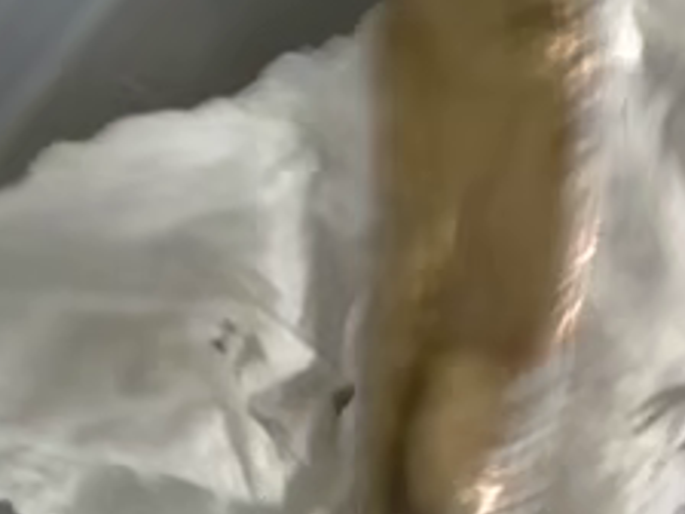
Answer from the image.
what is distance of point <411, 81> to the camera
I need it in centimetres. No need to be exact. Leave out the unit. 16
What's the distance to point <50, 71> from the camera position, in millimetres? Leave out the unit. 206
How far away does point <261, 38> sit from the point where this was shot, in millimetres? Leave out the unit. 195
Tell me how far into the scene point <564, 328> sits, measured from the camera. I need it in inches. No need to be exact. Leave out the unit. 6
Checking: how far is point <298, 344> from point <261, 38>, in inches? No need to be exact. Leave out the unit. 2
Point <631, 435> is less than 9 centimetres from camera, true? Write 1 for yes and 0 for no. 0
